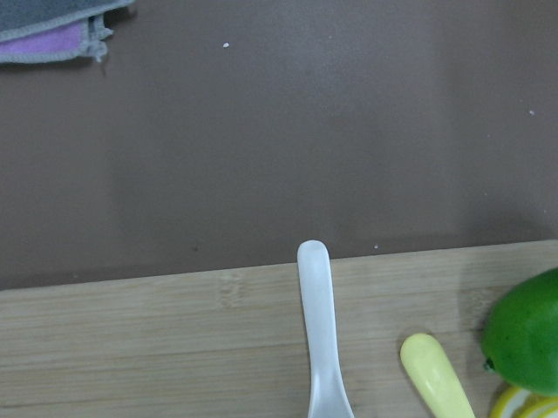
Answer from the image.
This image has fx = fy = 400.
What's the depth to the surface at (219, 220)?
24.0 cm.
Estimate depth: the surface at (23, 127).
24.7 cm.
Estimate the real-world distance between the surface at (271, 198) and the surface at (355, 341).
9.2 cm.
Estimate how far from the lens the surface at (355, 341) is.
21.7 cm.
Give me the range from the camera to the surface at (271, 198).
23.8 cm.
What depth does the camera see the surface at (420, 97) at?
23.4 cm.
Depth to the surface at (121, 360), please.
22.3 cm.
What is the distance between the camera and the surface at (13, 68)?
24.7 cm.
